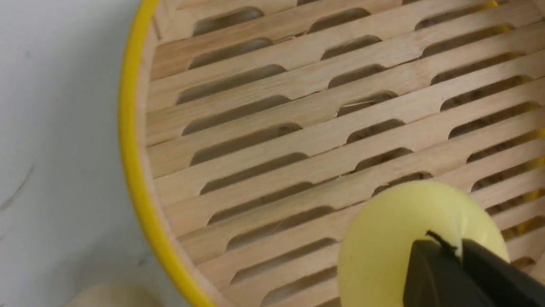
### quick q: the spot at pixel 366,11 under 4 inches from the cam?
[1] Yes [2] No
[2]

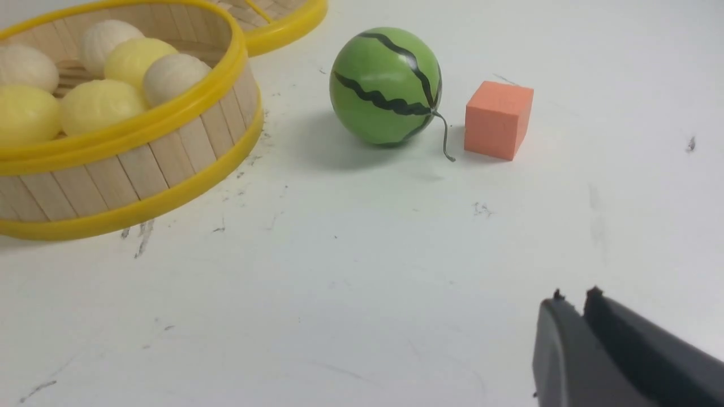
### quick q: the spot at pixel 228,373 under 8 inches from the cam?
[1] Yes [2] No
[2]

